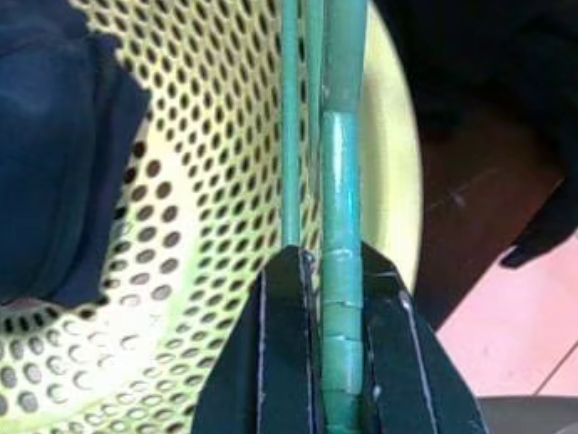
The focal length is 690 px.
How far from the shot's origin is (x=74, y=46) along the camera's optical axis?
0.27 m

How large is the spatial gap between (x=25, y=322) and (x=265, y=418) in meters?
0.24

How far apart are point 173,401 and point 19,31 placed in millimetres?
158

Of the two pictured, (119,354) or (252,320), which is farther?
(119,354)

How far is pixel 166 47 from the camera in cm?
30.6

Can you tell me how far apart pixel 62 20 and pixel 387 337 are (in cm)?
24.3

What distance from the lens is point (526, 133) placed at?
0.32 metres

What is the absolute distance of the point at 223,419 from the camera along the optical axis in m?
0.07

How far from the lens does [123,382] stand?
28.0 cm

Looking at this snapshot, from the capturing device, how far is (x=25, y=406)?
27.5cm

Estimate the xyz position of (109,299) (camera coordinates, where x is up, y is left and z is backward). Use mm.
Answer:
(-36, 79, -295)

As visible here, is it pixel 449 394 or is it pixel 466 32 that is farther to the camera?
pixel 466 32

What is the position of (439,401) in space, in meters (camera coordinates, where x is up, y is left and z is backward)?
(-0.020, -0.016, -0.074)

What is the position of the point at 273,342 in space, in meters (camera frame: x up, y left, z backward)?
(-0.015, 0.002, -0.081)

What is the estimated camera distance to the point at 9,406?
10.82 inches

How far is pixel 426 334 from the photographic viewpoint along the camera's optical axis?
0.08m

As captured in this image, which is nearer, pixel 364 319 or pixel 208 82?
pixel 364 319

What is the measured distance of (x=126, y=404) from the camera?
0.28 m

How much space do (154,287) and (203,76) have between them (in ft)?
0.32

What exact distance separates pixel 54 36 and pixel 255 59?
0.08 m
